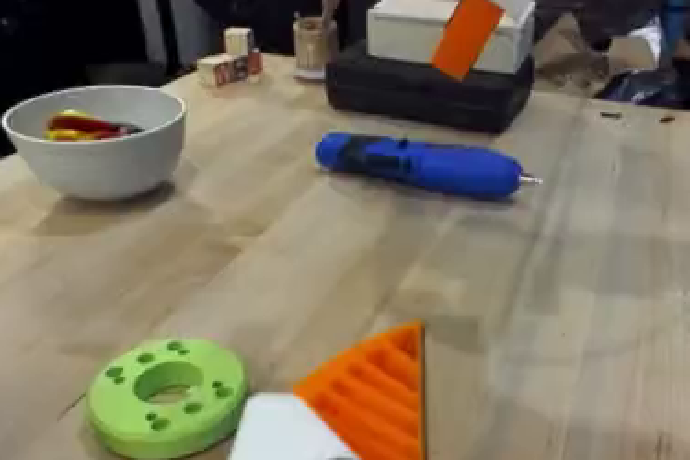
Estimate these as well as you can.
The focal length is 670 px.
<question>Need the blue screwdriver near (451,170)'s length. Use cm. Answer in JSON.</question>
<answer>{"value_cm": 22.6}</answer>
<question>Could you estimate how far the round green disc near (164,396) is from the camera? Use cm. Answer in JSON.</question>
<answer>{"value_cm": 40.3}</answer>
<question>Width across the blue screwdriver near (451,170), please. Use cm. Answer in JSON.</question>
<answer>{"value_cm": 4.1}</answer>
